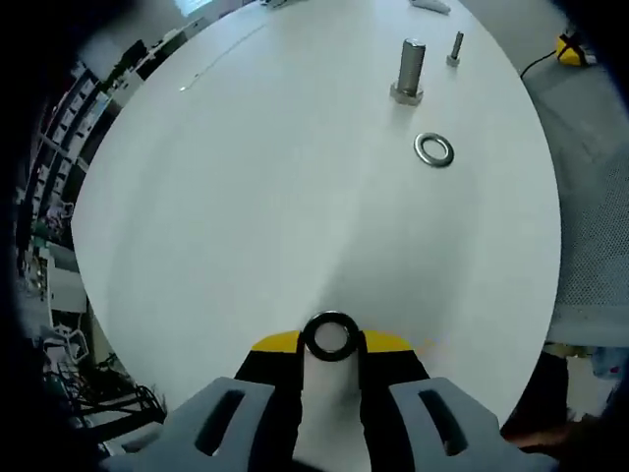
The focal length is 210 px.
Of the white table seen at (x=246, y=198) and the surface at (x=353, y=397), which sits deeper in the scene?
white table seen at (x=246, y=198)
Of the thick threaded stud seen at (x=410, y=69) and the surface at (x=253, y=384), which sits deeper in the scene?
thick threaded stud seen at (x=410, y=69)
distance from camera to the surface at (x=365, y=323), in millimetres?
136
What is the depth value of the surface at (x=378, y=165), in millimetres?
158
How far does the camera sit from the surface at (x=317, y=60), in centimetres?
20.2
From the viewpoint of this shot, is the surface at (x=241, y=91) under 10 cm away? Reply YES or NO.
NO
